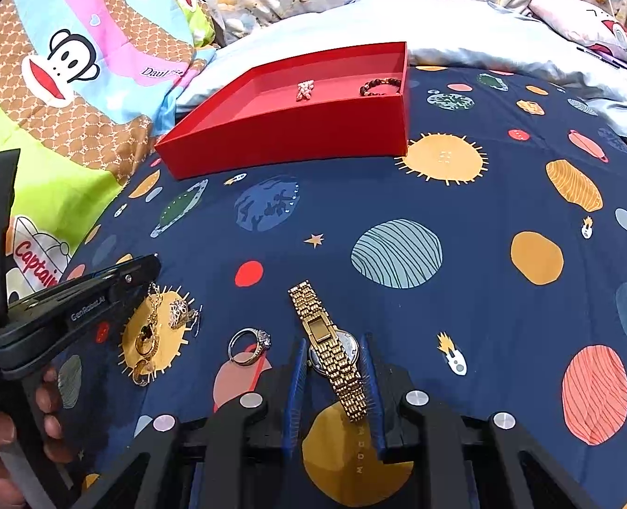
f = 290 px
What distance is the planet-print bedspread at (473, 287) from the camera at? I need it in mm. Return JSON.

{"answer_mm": 125}

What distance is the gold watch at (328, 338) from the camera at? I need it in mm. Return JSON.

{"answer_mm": 123}

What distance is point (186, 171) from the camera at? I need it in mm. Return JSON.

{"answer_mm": 272}

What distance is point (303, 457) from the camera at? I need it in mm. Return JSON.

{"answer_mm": 99}

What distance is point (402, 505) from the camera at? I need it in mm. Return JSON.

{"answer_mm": 75}

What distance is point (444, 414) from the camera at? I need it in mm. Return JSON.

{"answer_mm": 64}

